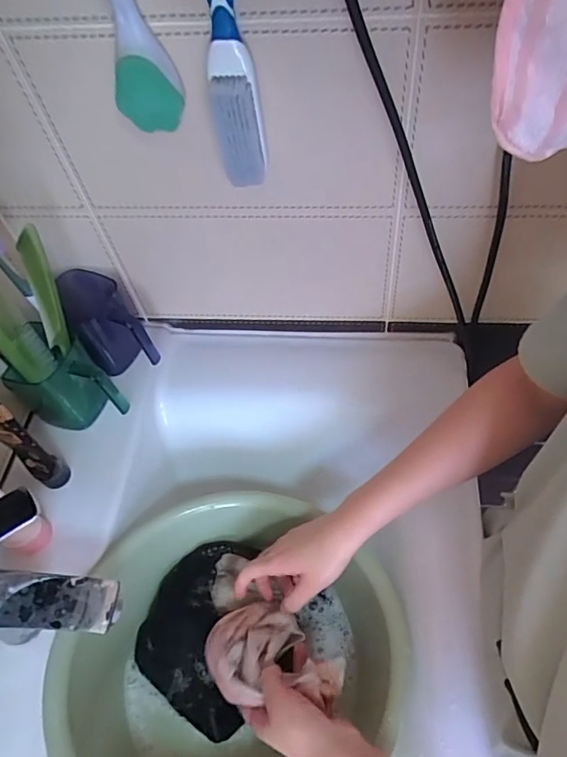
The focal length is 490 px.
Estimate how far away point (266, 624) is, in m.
0.43
